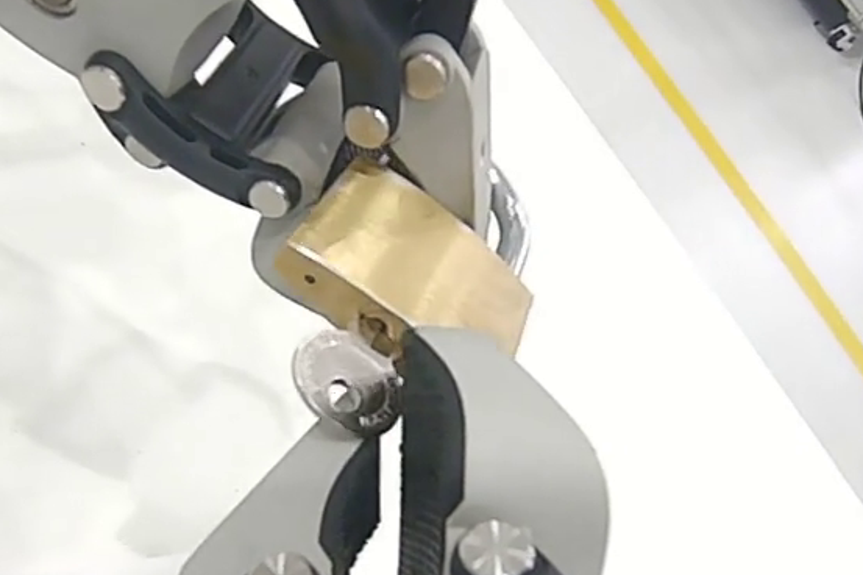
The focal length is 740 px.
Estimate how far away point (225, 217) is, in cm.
28.7
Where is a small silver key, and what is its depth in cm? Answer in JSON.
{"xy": [342, 382], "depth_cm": 11.3}
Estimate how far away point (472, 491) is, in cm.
9.4
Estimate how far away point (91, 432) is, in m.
0.23
